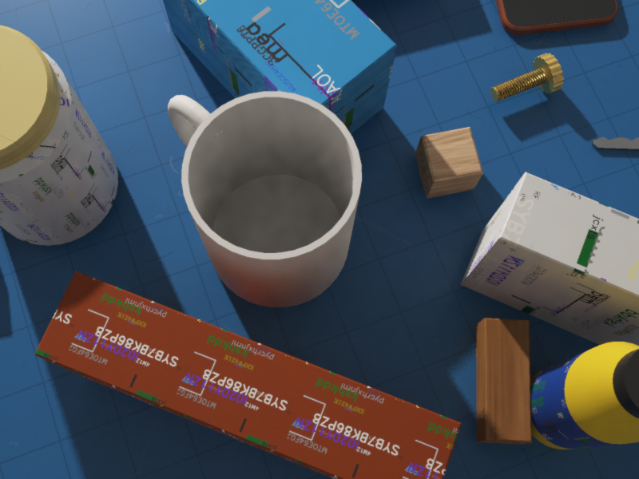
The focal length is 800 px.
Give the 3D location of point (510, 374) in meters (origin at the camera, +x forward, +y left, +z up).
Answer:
(0.426, -0.102, -0.072)

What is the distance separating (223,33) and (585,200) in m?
0.203

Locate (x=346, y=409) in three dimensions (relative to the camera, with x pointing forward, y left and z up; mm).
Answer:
(351, -12, -75)

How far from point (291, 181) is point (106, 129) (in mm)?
118

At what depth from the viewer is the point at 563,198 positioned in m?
0.377

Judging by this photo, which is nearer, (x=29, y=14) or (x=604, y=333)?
(x=604, y=333)

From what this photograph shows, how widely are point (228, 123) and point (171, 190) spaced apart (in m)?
0.100

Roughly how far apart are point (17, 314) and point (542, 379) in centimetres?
29.1

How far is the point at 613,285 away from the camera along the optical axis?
366mm

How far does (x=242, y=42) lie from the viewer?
16.54 inches

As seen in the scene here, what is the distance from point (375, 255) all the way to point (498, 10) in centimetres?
18.3

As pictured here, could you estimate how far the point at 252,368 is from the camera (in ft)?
1.166

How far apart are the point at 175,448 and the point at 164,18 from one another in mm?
266

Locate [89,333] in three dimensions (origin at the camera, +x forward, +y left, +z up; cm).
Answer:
(35.8, 10.3, -4.2)

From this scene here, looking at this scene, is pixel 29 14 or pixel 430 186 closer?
pixel 430 186

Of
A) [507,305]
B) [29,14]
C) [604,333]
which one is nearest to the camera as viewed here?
[604,333]

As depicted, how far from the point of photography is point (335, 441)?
347 mm

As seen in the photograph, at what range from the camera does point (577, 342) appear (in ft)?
1.493

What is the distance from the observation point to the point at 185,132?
436 millimetres

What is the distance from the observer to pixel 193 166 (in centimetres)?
38.0

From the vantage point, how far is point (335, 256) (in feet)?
1.321

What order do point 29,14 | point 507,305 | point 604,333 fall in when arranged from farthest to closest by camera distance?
point 29,14 → point 507,305 → point 604,333

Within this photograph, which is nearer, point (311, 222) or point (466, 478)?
point (466, 478)
